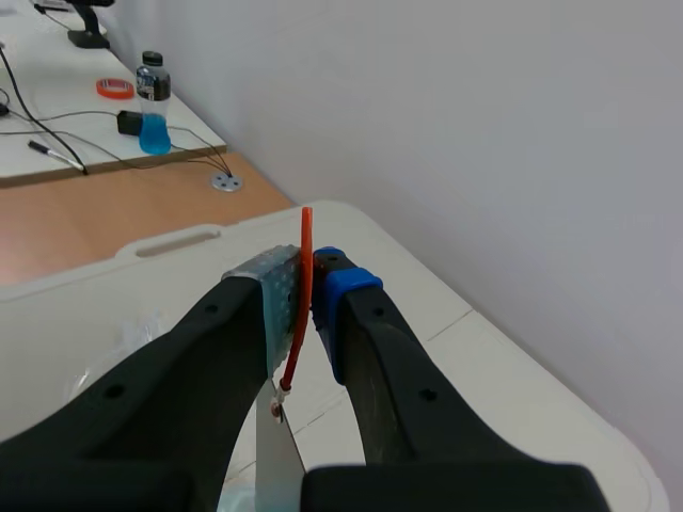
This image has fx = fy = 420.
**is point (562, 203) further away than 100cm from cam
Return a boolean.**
false

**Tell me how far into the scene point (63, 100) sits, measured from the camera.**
~103.1cm

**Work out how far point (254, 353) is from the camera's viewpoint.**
~9.9cm

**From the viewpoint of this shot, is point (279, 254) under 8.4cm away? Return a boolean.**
false

